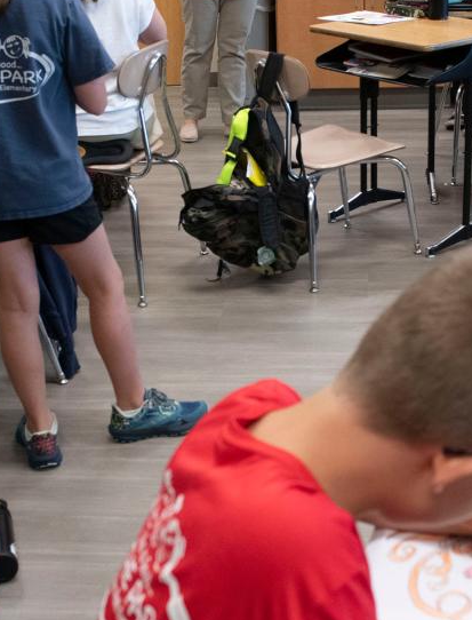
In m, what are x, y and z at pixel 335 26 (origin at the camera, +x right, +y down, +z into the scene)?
(0.40, -1.12, 4.75)

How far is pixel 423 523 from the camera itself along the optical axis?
931mm

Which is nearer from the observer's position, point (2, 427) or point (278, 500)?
point (278, 500)

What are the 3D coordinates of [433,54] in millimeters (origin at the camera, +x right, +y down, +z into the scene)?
(747, -957, 4489)

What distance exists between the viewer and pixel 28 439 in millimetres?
3128

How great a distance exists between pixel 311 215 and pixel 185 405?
3.61 feet

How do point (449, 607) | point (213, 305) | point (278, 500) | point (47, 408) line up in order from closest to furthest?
point (278, 500) → point (449, 607) → point (47, 408) → point (213, 305)

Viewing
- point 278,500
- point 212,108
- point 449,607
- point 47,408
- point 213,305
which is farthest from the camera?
point 212,108

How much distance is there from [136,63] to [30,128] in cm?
134

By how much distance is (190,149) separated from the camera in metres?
6.02

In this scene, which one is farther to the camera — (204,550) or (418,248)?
(418,248)

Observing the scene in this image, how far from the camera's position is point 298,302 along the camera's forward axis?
13.5 ft

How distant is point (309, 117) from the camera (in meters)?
6.70

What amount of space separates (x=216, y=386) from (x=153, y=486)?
0.63m

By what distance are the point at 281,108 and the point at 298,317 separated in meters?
0.80

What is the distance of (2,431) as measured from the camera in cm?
329

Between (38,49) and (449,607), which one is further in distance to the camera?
(38,49)

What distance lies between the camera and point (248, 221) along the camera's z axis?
421cm

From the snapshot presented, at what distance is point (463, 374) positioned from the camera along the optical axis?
0.84 meters

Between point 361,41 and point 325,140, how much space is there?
1.79 feet

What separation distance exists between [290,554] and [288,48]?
619cm

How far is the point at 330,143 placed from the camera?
14.7 feet

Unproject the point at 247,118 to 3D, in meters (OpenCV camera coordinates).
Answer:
(0.04, -0.66, 4.14)
